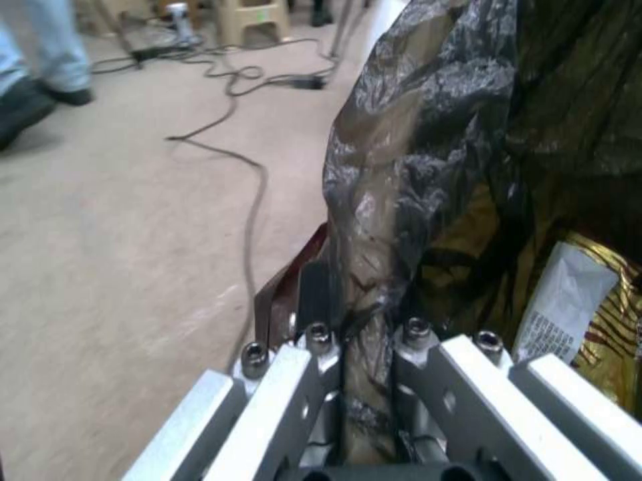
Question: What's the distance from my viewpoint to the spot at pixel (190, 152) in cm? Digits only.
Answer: 114.1

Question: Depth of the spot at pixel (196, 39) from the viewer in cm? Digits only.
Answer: 195.8

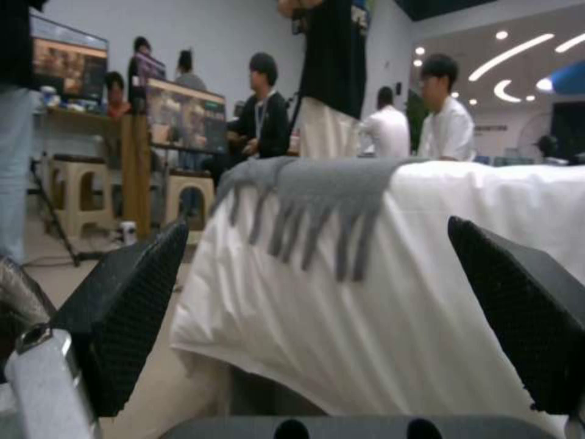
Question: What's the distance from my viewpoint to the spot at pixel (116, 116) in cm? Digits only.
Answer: 280.0

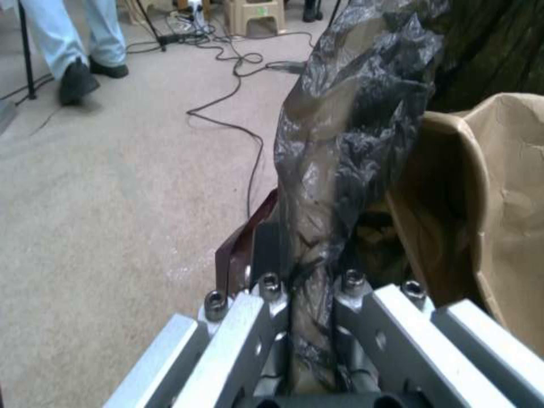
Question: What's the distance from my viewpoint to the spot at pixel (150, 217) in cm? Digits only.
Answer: 79.8

